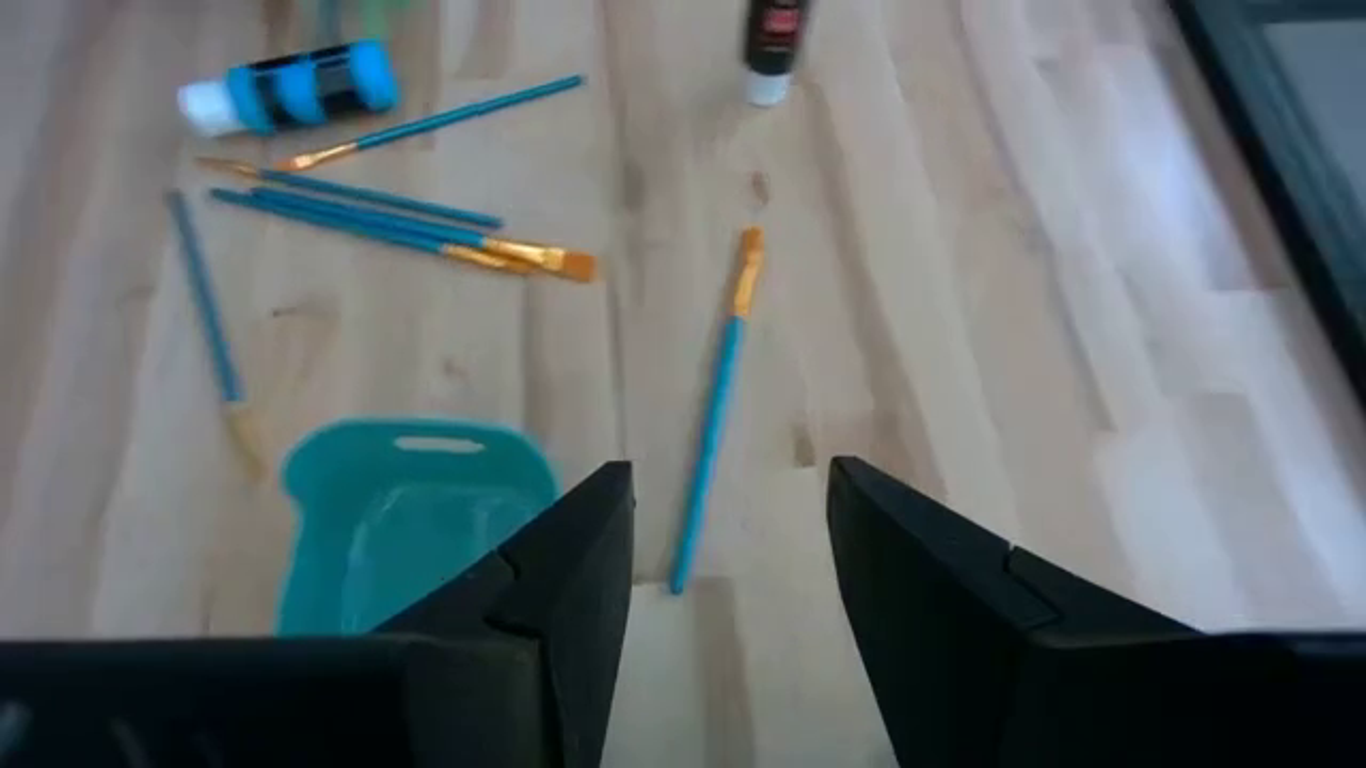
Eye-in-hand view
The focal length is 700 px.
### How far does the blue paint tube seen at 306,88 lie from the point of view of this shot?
35.0 cm

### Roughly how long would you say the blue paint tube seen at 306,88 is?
10.4 cm

